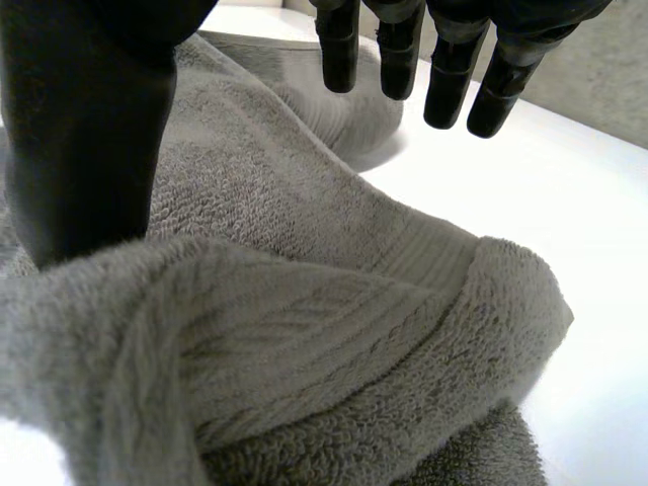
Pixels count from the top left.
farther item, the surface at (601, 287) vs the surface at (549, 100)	The surface at (549, 100).
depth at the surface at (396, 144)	38.0 cm.
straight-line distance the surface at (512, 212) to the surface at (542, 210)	3.3 cm.
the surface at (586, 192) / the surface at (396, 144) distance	18.7 cm.
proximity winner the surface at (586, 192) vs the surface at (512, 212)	The surface at (512, 212).
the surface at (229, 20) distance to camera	68.3 cm.
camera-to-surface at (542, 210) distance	33.0 cm.
